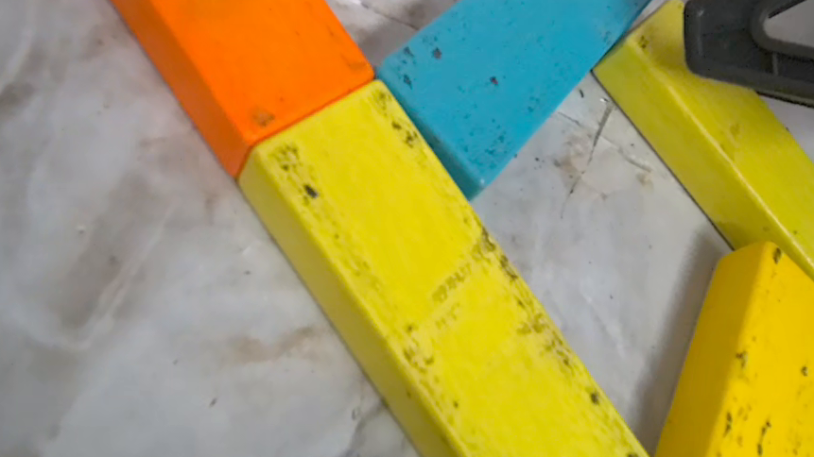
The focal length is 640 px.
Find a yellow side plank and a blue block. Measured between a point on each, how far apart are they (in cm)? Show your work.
Yellow side plank: at (521, 438), depth ≈ 10.1 cm
Blue block: at (490, 68), depth ≈ 12.7 cm
Difference across the image ≈ 6.0 cm
Depth difference = 12.7 − 10.1 = 2.6 cm
Straight-line distance = √(difference across the image² + depth difference²) = √(6.0² + 2.6²) = 6.5 cm
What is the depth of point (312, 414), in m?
0.10
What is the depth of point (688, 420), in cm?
12.6
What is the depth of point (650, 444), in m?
0.13
